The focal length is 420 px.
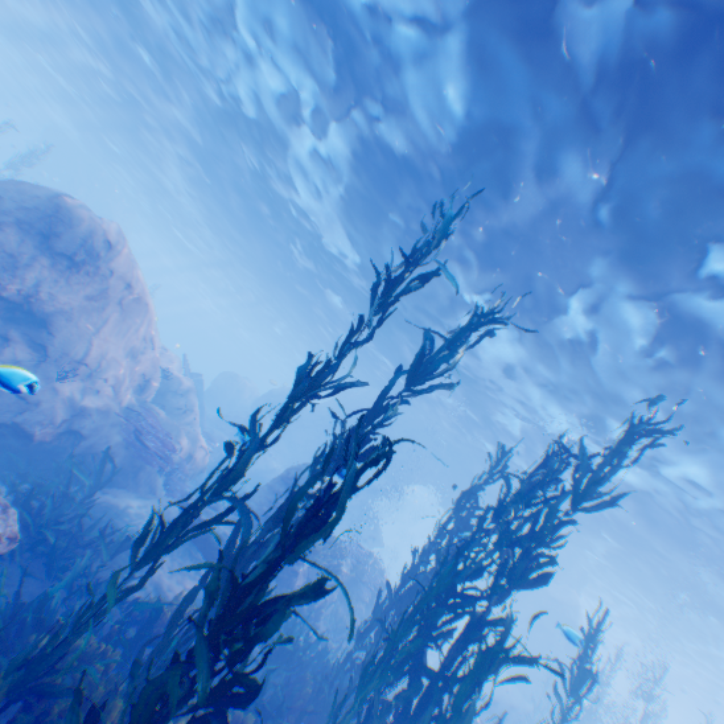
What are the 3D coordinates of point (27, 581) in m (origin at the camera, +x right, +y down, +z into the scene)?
(-5.56, 3.68, 7.12)

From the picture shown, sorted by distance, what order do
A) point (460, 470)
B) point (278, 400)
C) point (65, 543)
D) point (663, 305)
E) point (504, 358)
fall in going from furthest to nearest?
point (278, 400) → point (460, 470) → point (504, 358) → point (663, 305) → point (65, 543)

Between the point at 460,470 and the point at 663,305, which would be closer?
the point at 663,305

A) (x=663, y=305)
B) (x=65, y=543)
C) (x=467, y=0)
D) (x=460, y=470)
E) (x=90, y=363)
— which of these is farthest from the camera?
(x=460, y=470)

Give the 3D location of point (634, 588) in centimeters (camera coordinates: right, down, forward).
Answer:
(1818, 1511, 2671)

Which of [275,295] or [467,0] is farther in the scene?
[275,295]

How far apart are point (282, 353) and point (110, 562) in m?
44.8

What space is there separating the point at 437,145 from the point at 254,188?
523 inches

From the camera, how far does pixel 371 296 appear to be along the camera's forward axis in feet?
18.9

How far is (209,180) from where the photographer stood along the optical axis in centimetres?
2594

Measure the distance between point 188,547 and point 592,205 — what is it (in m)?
12.8

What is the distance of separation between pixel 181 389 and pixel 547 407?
50.6ft

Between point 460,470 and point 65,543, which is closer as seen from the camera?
point 65,543

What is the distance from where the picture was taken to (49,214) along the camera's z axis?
36.5ft

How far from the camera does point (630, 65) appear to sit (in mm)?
7364

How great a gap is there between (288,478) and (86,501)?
644cm

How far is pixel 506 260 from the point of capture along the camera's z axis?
1301 centimetres

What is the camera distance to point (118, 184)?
45.2 metres

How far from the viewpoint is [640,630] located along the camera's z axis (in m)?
33.4

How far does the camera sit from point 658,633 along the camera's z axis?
99.7 feet

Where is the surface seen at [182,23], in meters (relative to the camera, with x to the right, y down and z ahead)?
(-6.37, -12.10, 16.03)

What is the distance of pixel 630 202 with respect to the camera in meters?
9.02

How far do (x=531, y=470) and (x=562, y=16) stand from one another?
8083 mm
